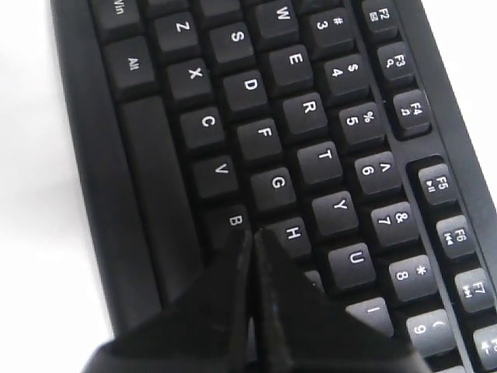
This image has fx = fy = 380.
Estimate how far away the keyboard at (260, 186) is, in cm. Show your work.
Actual size: about 14.9 cm
Endpoints: (83, 186), (486, 186)
Apparent size = 486 - 83 = 403 px
Distance = focal length * actual size / apparent size = 380 * 14.9 / 403 = 14.0 cm
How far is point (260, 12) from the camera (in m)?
0.146
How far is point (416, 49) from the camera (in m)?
0.147
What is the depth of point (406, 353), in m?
0.054
